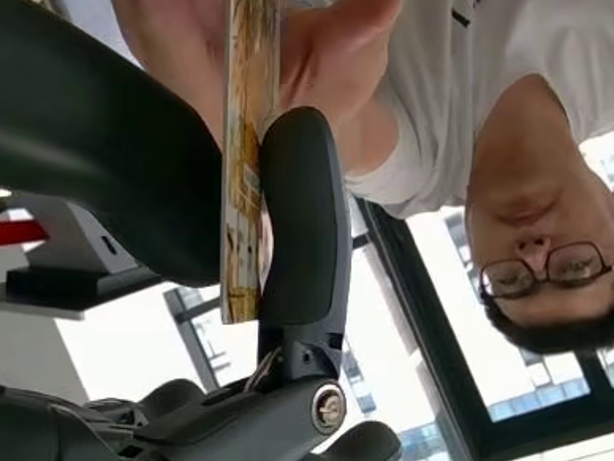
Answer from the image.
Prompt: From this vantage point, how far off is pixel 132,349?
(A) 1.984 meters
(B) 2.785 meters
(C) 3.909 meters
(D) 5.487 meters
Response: (C) 3.909 meters

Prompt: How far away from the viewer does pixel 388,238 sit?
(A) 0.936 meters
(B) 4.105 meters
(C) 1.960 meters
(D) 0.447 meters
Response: (B) 4.105 meters

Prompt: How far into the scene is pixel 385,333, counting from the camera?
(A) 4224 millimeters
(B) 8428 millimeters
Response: (A) 4224 millimeters

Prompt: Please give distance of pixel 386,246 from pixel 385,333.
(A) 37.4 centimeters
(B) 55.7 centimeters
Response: (B) 55.7 centimeters

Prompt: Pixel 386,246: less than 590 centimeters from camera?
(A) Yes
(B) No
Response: (A) Yes

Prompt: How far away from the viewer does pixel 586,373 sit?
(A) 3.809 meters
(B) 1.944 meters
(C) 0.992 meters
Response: (A) 3.809 meters

